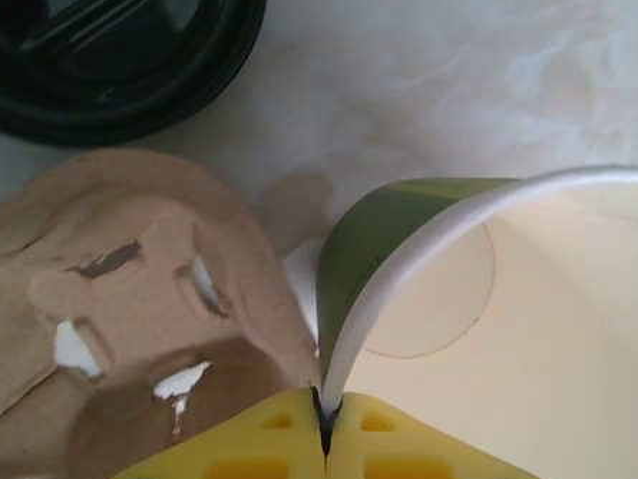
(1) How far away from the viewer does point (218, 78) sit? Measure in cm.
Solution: 14.6 cm
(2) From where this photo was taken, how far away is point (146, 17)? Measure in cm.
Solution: 15.1 cm
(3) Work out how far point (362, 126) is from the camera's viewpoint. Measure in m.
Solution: 0.186 m
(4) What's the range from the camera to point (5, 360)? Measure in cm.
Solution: 13.3 cm
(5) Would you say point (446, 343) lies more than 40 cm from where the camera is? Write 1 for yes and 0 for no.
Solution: 0
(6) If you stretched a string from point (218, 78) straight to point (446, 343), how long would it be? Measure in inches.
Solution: 4.5 in
